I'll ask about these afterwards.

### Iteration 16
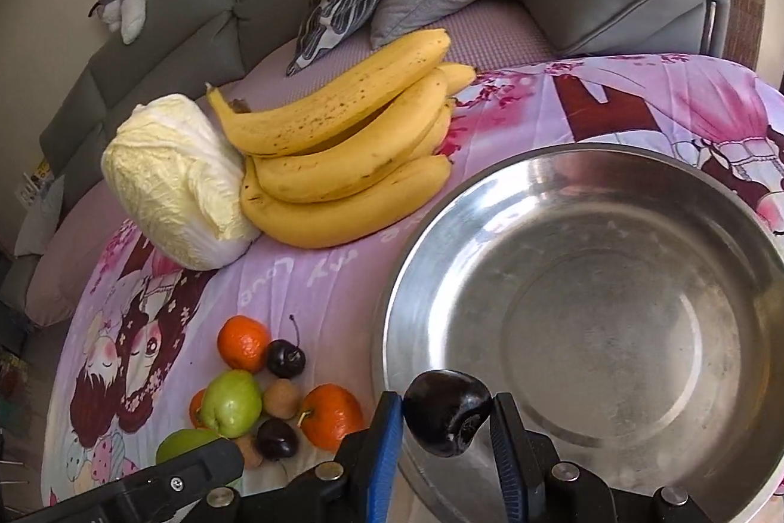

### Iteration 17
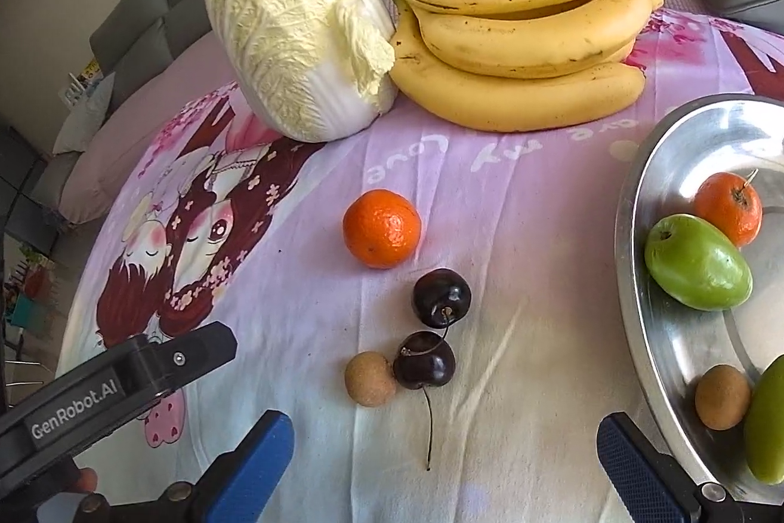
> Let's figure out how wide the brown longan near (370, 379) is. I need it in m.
0.022 m
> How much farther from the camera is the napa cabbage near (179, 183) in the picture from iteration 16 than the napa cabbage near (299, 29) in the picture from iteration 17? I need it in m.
0.059 m
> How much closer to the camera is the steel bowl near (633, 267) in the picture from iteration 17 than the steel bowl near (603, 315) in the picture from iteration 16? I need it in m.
0.059 m
